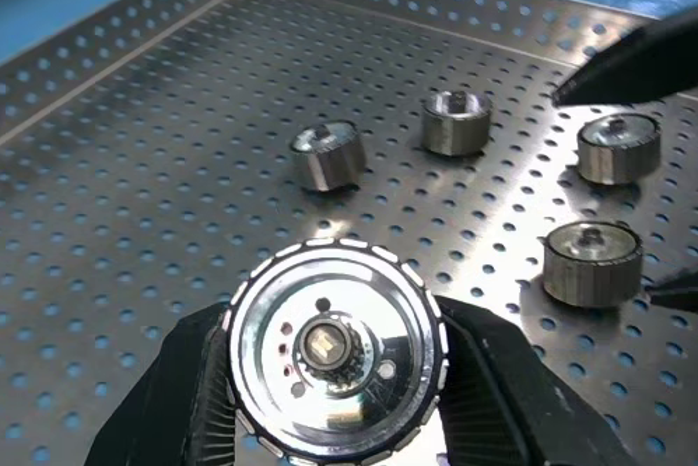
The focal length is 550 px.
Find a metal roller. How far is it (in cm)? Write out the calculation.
Pixel: (592, 258)
Edges: (590, 307), (595, 222)
Size in the image = sqrt((595 - 590)^2 + (307 - 222)^2) = 85 px
True size ≈ 3.7 cm
Distance from the camera = focal length * true size / size in the image = 550 * 3.7 / 85 = 23.9 cm
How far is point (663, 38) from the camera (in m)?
0.165
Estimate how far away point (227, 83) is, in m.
0.354
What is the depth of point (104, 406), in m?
0.214
